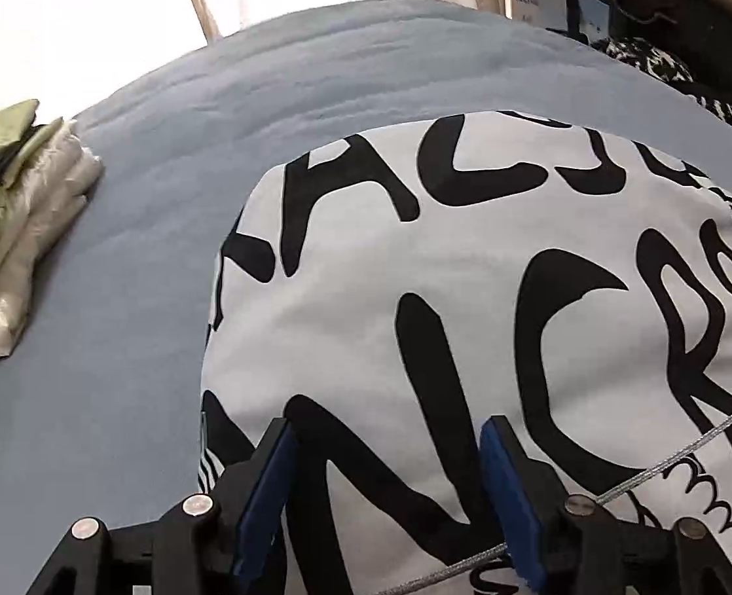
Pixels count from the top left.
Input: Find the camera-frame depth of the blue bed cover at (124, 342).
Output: 20.7 centimeters.
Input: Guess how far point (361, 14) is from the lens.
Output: 68.3 centimeters.
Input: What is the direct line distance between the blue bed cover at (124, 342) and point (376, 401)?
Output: 17.5 centimeters.
